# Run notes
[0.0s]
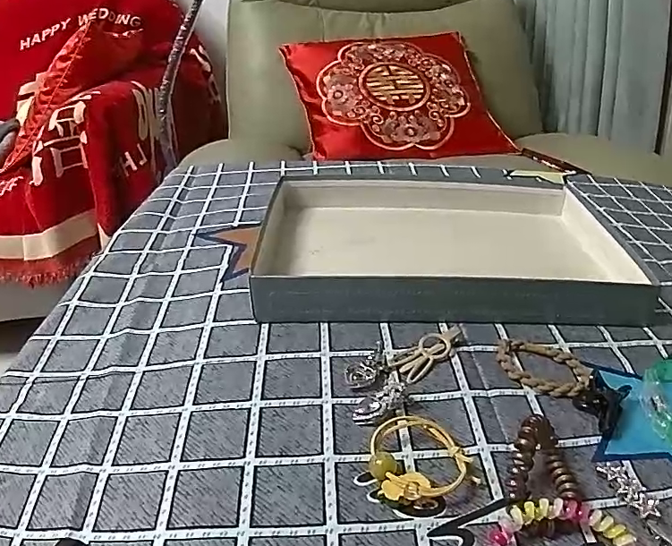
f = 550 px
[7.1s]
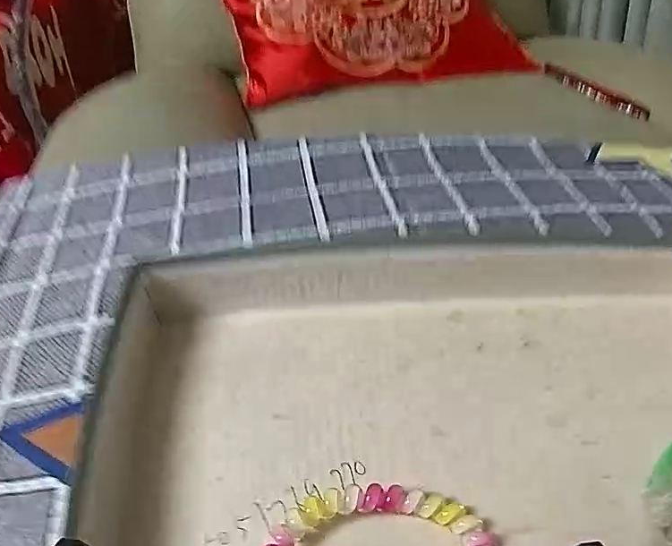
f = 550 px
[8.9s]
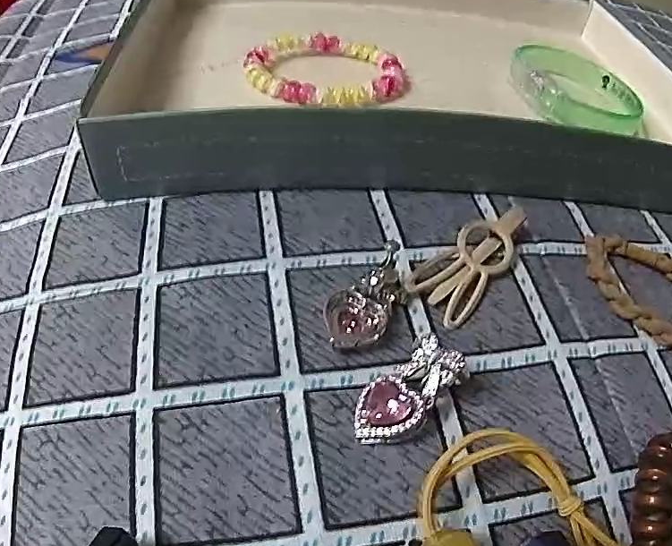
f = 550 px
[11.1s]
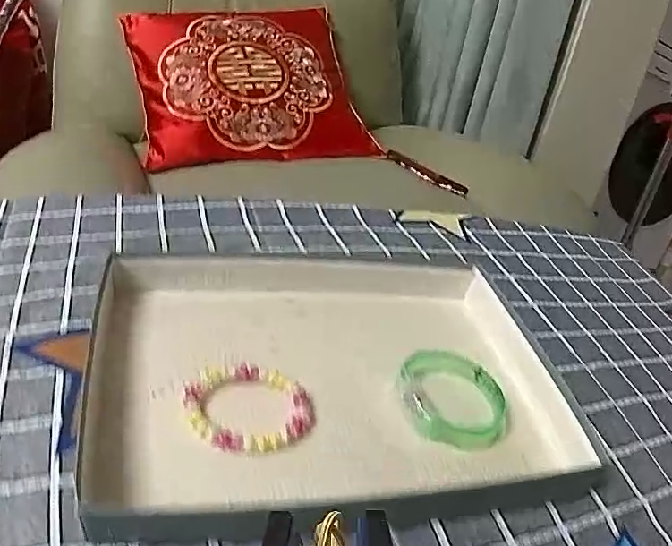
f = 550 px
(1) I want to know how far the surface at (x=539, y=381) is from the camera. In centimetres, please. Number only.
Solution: 36.3
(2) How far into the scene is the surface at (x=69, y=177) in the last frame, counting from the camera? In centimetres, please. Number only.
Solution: 65.9
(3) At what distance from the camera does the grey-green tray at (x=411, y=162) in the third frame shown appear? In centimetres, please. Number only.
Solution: 19.2
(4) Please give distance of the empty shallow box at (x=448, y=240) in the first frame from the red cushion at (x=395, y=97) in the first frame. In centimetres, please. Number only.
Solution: 70.1
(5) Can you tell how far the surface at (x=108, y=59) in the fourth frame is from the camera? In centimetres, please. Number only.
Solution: 97.2
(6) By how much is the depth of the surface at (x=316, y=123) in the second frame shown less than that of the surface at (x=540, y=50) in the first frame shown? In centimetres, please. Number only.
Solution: 85.1
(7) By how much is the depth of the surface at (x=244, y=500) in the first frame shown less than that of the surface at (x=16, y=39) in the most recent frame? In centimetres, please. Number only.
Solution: 88.1
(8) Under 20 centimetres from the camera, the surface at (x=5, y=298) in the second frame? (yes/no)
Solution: no
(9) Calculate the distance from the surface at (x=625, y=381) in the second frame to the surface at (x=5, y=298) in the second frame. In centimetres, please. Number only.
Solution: 31.1
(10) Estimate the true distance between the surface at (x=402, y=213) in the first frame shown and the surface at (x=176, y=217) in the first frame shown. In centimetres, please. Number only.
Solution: 22.9
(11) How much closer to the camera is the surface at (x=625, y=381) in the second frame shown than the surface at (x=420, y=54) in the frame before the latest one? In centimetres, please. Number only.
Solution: 7.9
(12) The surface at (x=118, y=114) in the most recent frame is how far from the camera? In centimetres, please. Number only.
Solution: 99.7
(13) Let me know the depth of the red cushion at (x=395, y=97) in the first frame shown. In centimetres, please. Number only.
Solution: 109.3
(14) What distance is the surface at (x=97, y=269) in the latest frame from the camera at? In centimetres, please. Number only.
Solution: 41.0
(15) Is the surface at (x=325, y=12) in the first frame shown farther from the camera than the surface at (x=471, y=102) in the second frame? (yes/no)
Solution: yes
